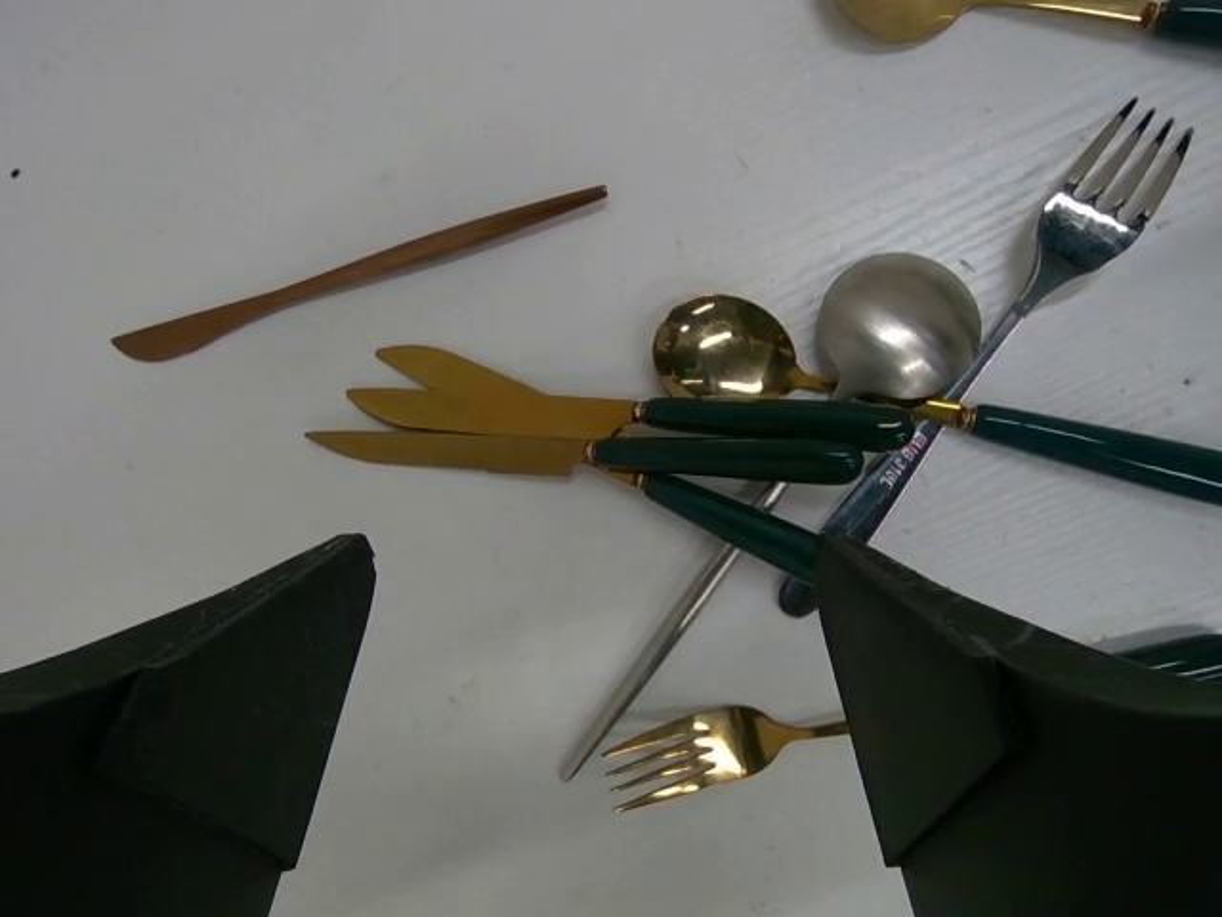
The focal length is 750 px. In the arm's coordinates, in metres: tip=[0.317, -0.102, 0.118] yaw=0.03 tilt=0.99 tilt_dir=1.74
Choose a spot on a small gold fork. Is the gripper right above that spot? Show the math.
Small gold fork: pixel (728, 744)
Going straight down, the gripper lands at: (667, 544)
Offset right in the picture: about 0.019 m
Offset up in the picture: about -0.065 m
Picture right, in the arm's axes = (cos(yaw), sin(yaw)) = (cos(0.03), sin(0.03)) = (1.000, 0.030)
Picture up, in the arm's axes = (-sin(yaw), cos(yaw)) = (-0.030, 1.000)
Move = offset right * picture right + offset up * picture up = 0.019 * (1.000, 0.030) + (-0.065) * (-0.030, 1.000) = (0.021, -0.064) m
Target = tip + move = (0.317, -0.102) + (0.021, -0.064) = (0.338, -0.166) m
Distance to move = sqrt(0.021^2 + (-0.064)^2) = 0.067 m
Lined up (within 0.02 m)? 0.067 >= 0.02, so no
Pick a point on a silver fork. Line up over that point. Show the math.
Silver fork: pixel (1093, 220)
Going straight down, the gripper lands at: (667, 544)
Offset right in the picture: about 0.130 m
Offset up in the picture: about 0.093 m
Picture right, in the arm's axes = (cos(yaw), sin(yaw)) = (cos(0.03), sin(0.03)) = (1.000, 0.030)
Picture up, in the arm's axes = (-sin(yaw), cos(yaw)) = (-0.030, 1.000)
Move = offset right * picture right + offset up * picture up = 0.130 * (1.000, 0.030) + 0.093 * (-0.030, 1.000) = (0.127, 0.097) m
Target = tip + move = (0.317, -0.102) + (0.127, 0.097) = (0.444, -0.005) m
Distance to move = sqrt(0.127^2 + 0.097^2) = 0.160 m
Lined up to begin with (within 0.02 m)? 0.160 >= 0.02, so no
